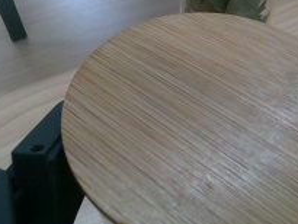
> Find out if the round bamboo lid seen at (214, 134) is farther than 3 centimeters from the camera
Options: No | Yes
Yes
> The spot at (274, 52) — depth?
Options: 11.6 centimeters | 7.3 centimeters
7.3 centimeters
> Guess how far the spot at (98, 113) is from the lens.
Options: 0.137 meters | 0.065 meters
0.065 meters
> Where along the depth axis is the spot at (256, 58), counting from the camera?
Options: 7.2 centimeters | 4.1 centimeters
7.2 centimeters
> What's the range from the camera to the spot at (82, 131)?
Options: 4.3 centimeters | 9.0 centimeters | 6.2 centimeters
6.2 centimeters
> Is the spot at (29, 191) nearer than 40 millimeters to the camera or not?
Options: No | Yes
No
